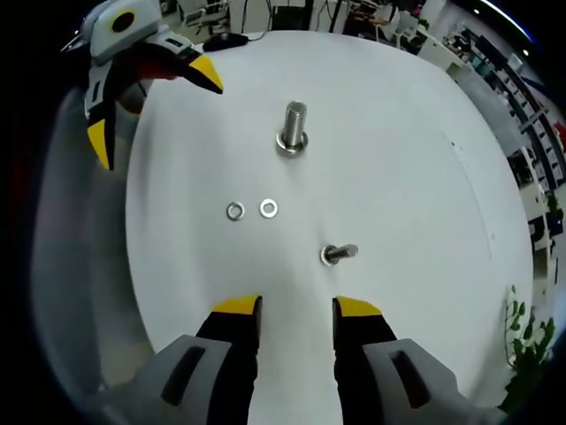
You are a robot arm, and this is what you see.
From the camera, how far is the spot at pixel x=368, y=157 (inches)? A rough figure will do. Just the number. 9
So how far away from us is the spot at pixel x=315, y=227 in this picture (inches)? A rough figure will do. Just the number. 7
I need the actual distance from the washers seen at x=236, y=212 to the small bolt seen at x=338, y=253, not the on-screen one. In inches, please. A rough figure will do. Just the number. 4
